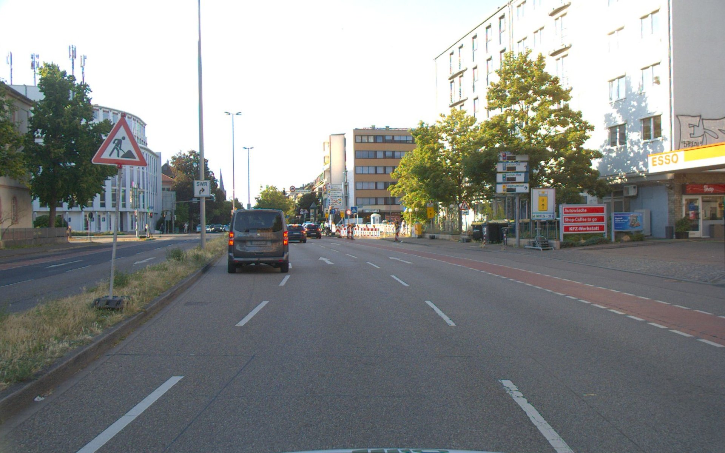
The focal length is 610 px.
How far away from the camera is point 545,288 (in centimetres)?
1396

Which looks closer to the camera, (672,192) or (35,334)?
(35,334)

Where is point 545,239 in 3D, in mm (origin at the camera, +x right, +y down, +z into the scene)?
(9147, 828, 31521)

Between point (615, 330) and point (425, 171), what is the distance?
40916mm

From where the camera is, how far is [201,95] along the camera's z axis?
94.5 ft

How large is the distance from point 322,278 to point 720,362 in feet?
36.7

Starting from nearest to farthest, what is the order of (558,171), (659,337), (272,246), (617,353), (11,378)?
1. (11,378)
2. (617,353)
3. (659,337)
4. (272,246)
5. (558,171)

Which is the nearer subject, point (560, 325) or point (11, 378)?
point (11, 378)

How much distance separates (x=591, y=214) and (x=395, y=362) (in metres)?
27.7

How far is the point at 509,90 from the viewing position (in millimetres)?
37190

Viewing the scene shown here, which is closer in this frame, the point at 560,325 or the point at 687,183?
the point at 560,325

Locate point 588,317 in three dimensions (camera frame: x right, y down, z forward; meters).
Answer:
(3.56, 1.46, 9.85)

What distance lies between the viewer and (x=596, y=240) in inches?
1246

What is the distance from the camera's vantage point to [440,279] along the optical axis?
16.3 m

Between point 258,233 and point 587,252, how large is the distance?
15772 millimetres

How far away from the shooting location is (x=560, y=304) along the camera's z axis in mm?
11475

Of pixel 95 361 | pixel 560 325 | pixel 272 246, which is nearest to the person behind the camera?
pixel 95 361

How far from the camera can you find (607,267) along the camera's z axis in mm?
21180

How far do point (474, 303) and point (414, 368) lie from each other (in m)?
5.34

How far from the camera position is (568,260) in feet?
80.4

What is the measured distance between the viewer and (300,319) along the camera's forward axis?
9.60 m

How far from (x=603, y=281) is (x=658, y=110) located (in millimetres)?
21505

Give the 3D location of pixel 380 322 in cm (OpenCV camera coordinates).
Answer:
(19, 145, 929)
